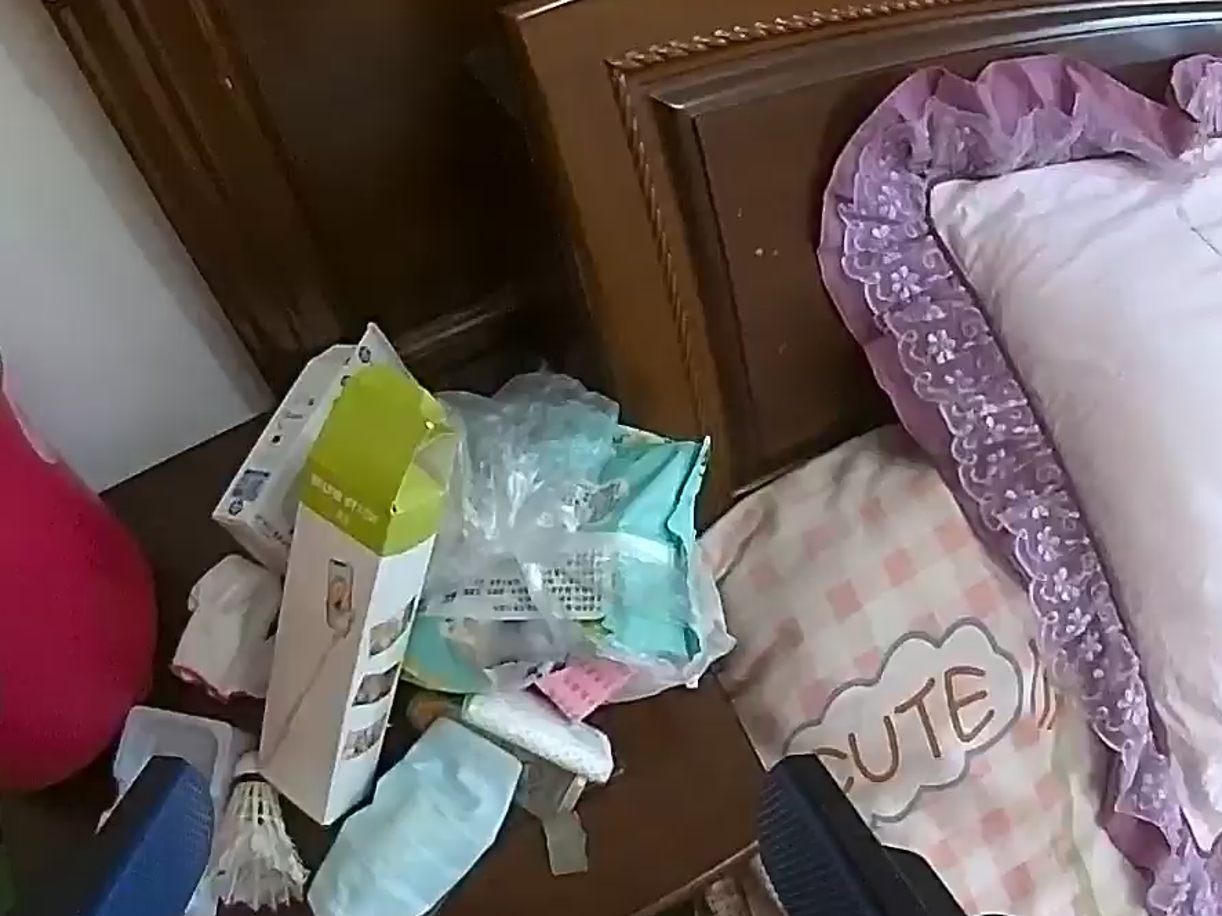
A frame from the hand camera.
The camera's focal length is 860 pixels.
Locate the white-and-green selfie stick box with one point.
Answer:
(348, 635)
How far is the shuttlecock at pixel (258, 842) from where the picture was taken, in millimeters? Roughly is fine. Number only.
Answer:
402
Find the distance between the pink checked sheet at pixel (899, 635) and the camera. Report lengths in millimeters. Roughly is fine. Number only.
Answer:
404
